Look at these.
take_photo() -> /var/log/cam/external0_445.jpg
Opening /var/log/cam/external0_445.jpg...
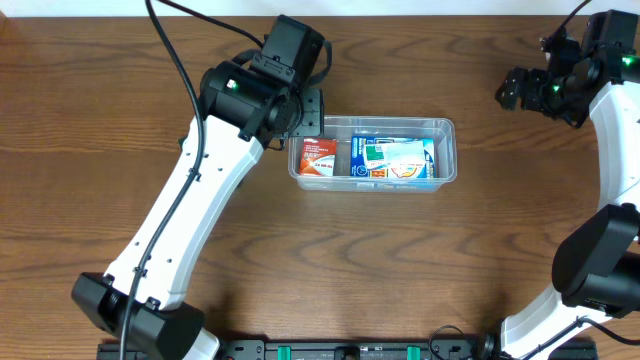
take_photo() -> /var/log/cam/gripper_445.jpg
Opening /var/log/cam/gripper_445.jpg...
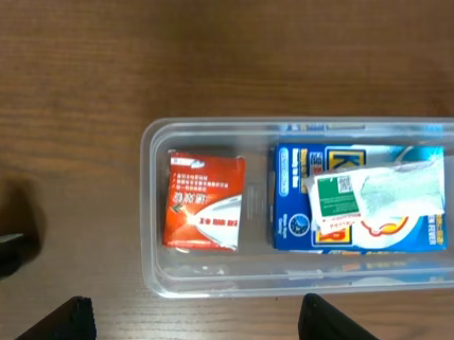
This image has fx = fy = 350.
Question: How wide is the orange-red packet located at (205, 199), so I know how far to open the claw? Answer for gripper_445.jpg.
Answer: about 6.6 centimetres

